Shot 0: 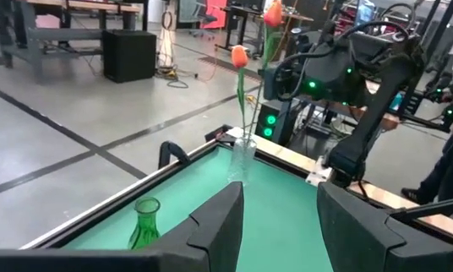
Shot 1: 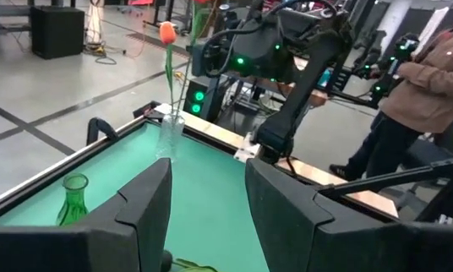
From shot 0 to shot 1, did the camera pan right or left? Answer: right
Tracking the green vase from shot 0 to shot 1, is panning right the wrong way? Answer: yes
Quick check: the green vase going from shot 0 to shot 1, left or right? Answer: left
